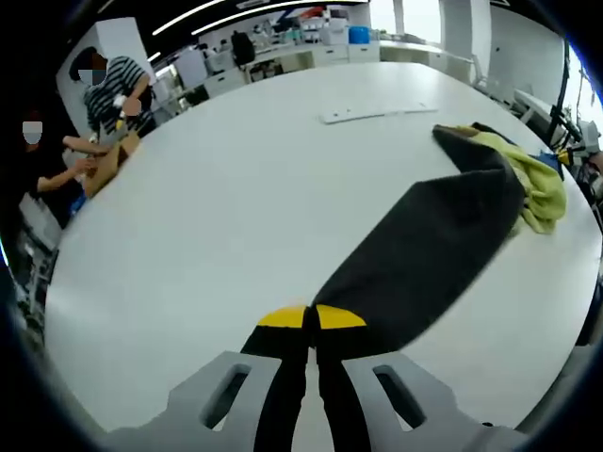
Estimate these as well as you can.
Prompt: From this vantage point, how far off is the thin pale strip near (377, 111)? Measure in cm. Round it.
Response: 35 cm

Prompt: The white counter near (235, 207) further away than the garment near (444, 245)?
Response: yes

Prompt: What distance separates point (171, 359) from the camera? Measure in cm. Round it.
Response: 14 cm

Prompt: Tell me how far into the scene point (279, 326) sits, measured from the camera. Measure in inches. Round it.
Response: 3 in

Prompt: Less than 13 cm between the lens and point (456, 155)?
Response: no

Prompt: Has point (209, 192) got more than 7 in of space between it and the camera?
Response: yes

